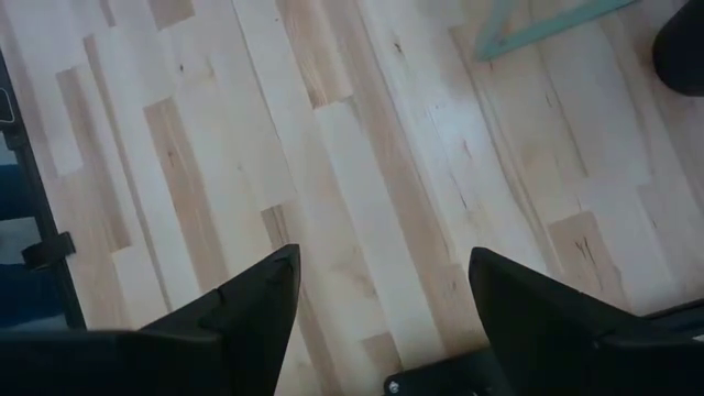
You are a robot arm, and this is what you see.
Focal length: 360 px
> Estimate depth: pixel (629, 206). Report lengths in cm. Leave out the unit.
32.6
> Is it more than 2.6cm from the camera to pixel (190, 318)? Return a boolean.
True
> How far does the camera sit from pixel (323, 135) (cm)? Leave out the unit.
36.4
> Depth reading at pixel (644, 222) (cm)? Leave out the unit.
32.4
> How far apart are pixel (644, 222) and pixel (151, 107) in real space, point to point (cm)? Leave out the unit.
50.8
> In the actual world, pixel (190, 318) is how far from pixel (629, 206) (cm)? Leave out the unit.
38.8
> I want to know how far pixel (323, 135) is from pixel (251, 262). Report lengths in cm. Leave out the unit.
15.0
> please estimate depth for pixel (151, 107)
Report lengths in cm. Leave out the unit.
38.9
